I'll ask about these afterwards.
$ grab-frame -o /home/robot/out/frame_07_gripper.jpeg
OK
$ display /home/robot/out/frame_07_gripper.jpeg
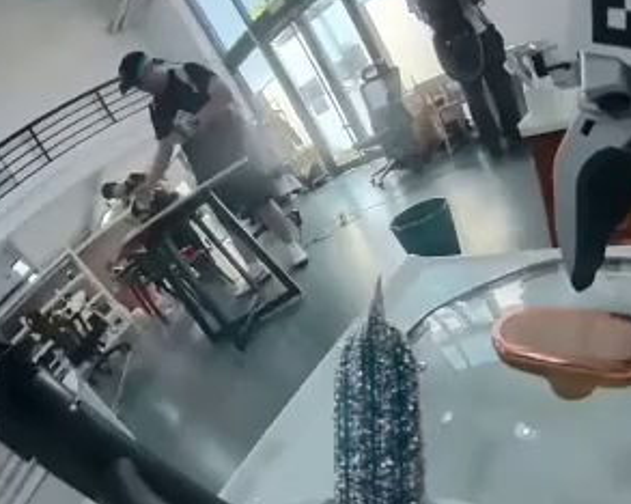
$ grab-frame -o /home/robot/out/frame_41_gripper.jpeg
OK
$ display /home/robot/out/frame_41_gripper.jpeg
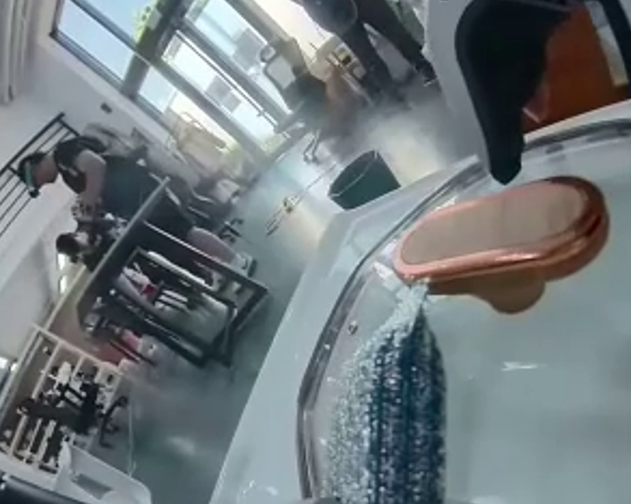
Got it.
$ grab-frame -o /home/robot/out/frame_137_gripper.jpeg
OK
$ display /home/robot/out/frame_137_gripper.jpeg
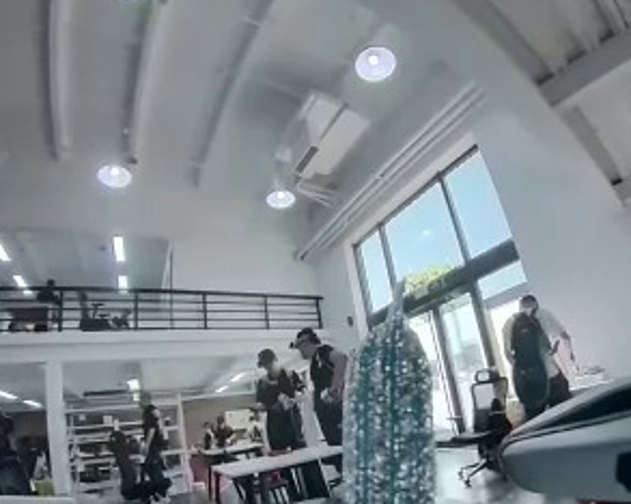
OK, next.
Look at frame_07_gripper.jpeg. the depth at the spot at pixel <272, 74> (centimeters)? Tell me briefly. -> 476.1 centimeters, roughly.
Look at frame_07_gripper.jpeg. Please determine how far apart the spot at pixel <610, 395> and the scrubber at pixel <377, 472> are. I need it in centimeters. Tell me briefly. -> Approximately 16.2 centimeters.
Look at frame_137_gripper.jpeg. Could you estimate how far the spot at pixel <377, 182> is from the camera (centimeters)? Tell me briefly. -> 506.1 centimeters or so.
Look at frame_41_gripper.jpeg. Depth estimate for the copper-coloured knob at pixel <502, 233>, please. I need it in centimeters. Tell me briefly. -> Depth: 8.2 centimeters.
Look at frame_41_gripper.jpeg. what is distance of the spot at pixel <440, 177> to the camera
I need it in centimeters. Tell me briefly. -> That's 27.3 centimeters.
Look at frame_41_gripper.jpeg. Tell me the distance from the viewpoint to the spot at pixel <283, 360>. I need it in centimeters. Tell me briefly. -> The camera is 26.2 centimeters from the spot at pixel <283, 360>.
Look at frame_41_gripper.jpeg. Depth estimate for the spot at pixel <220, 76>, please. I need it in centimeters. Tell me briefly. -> I'd estimate 424.7 centimeters.
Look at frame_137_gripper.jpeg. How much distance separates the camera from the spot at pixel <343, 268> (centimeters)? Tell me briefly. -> About 631.6 centimeters.
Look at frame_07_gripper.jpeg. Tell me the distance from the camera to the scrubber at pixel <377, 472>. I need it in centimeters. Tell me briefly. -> Maybe 6.0 centimeters.
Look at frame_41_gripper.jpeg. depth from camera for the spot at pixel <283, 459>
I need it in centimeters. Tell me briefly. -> It's about 18.8 centimeters away.
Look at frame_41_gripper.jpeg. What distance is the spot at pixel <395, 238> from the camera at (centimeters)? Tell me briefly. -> Roughly 25.5 centimeters.
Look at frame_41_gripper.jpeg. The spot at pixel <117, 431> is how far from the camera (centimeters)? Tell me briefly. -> The depth is 283.9 centimeters.
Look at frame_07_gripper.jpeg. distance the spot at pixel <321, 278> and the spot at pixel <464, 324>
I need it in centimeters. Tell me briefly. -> Somewhere around 181.6 centimeters.
